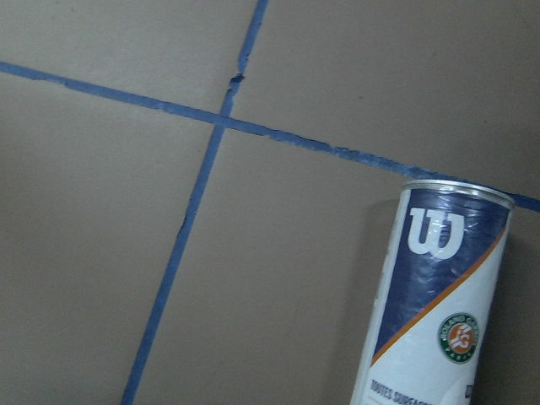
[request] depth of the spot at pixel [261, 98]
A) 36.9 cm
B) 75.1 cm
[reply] A)
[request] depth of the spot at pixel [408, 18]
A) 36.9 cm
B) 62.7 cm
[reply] A)
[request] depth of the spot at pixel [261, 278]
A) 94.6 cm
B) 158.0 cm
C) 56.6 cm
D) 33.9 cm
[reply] D)
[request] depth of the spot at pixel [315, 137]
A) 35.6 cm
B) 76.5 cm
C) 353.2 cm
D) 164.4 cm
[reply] A)
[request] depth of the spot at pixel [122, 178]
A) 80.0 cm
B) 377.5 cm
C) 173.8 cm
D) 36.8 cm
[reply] D)
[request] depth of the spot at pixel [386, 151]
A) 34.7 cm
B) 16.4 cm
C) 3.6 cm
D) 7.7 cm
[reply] A)
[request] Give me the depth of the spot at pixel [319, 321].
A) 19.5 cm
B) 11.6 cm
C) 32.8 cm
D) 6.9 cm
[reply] C)
